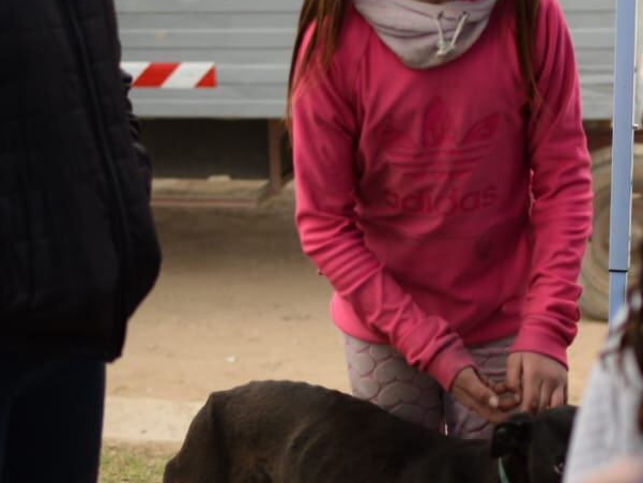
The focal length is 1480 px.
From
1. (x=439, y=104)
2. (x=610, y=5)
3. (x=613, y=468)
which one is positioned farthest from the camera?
(x=610, y=5)

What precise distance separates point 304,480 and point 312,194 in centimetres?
64

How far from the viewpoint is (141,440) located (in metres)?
5.61

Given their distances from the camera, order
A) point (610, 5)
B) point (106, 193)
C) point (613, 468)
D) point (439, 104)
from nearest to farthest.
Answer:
1. point (613, 468)
2. point (106, 193)
3. point (439, 104)
4. point (610, 5)

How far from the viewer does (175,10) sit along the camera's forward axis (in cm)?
749

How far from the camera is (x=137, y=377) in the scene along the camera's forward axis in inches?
262

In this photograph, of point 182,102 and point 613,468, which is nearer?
point 613,468

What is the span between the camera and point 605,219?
7117mm

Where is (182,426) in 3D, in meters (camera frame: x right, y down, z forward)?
(-0.53, 0.71, 5.70)

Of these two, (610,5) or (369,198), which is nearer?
(369,198)

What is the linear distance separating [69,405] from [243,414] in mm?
978

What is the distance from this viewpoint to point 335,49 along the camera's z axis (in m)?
3.03

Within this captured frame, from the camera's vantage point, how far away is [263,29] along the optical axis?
7381mm

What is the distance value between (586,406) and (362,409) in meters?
1.92

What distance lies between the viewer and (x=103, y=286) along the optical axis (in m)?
2.19

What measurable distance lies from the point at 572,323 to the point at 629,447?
1781mm

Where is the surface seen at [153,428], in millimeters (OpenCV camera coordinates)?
(-638, 716, 5715)

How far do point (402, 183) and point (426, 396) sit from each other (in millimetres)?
548

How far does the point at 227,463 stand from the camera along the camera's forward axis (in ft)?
11.1

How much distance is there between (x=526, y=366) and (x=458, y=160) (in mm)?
451

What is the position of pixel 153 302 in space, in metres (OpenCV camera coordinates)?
(-0.88, 0.32, 7.88)

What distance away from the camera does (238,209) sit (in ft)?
32.3

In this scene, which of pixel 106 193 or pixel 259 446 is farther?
pixel 259 446
